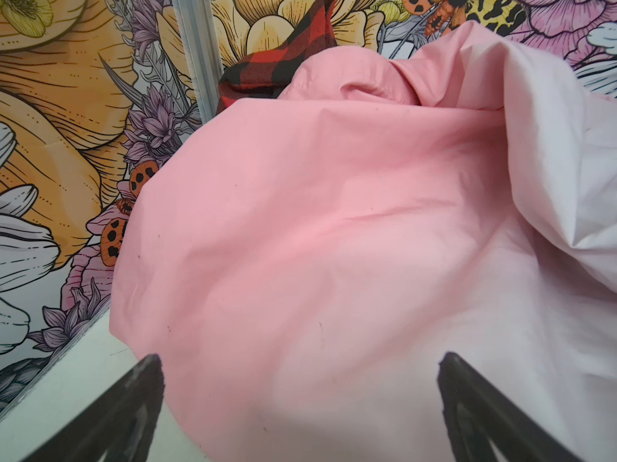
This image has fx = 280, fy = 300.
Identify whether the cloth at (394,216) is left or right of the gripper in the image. right
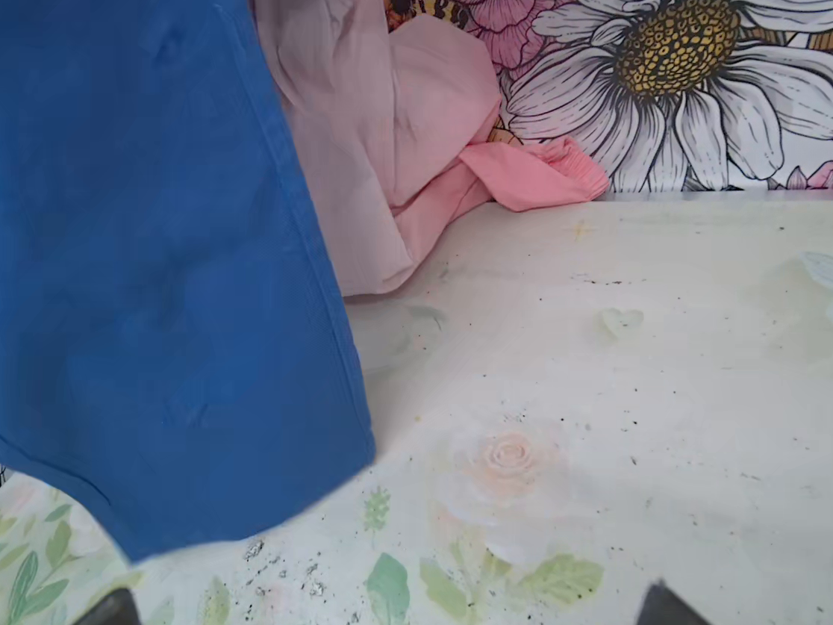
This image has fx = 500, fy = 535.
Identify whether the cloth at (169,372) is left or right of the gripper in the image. left
